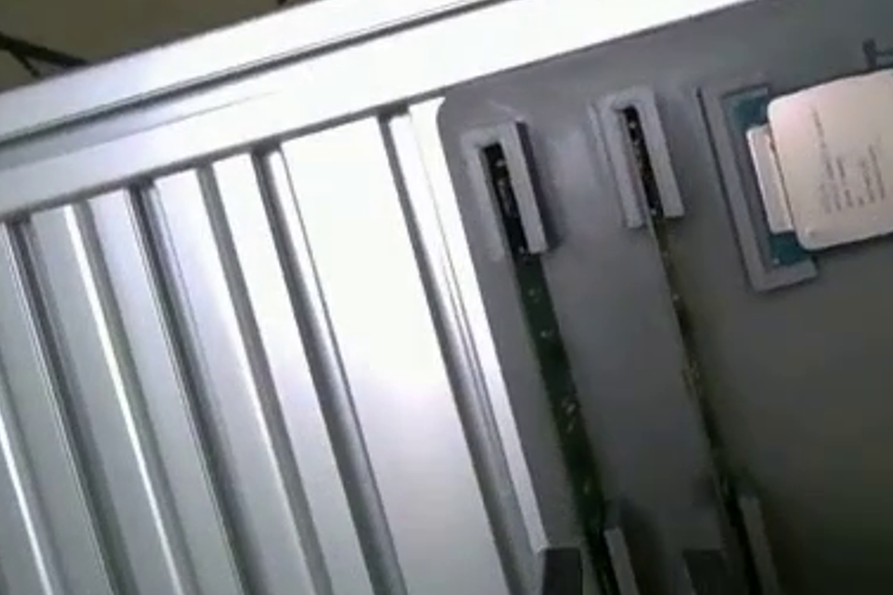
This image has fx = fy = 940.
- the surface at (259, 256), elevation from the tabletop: 0.0cm
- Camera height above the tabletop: 27.0cm
